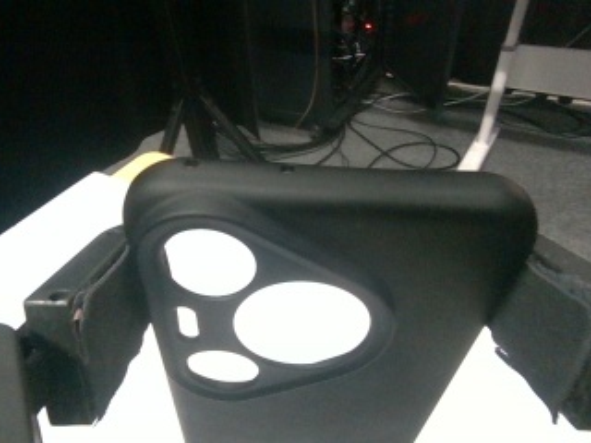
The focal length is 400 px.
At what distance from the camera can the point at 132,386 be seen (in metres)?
0.312

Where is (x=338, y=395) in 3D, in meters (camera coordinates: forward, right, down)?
(0.098, 0.010, 0.042)

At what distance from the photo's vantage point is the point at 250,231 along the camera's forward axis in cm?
7.2

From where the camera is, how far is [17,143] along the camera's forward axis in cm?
104.4

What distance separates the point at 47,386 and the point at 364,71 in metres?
1.927

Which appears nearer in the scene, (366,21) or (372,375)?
(372,375)

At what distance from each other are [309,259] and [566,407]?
0.168ft

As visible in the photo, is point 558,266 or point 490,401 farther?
point 490,401

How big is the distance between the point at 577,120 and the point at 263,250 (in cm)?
206.1

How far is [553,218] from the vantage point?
1.331 meters

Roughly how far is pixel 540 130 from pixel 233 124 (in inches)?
49.14

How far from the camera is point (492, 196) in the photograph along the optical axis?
0.073 metres

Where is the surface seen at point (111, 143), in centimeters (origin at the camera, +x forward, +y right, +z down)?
(136.0, -64.1, -27.4)

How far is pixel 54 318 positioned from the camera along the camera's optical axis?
0.206ft

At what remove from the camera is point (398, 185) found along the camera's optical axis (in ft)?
0.239

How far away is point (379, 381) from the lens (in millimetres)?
95

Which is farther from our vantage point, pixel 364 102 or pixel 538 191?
pixel 364 102
